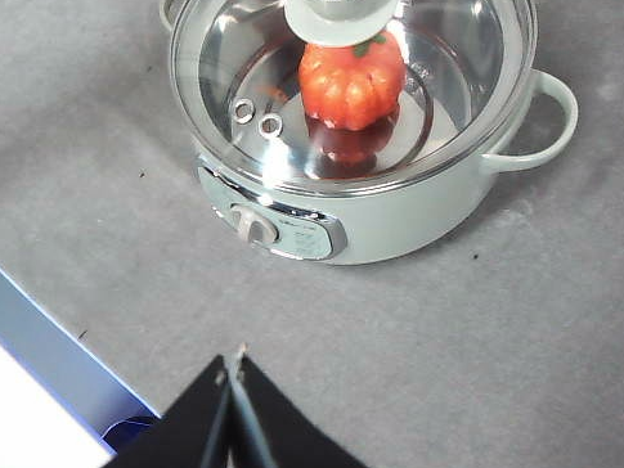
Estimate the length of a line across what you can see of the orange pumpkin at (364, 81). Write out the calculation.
Actual size ≈ 7.5 cm
Edges: (302, 92), (404, 75)
Apparent size = sqrt((404 - 302)^2 + (92 - 75)^2) = 103 px
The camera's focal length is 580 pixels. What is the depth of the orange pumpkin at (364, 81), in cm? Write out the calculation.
Distance = focal length * actual size / apparent size = 580 * 7.5 / 103 = 42.2 cm
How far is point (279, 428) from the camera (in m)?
0.09
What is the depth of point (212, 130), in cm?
39.7
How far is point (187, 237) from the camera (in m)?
0.51
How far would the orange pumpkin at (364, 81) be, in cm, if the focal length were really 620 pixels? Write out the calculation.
Distance = focal length * actual size / apparent size = 620 * 7.5 / 103 = 45.1 cm
